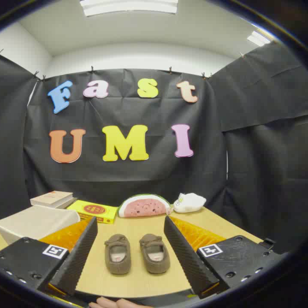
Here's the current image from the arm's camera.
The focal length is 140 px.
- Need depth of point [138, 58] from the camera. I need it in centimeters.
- Approximately 122.6 centimeters.
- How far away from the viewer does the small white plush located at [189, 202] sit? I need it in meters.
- Maybe 0.738 meters.
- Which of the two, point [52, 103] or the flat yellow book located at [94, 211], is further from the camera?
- That would be point [52, 103].
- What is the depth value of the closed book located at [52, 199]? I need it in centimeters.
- Its depth is about 58.6 centimeters.
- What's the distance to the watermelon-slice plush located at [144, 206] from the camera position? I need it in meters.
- 0.707 meters from the camera.
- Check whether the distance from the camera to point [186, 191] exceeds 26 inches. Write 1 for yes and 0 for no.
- 1
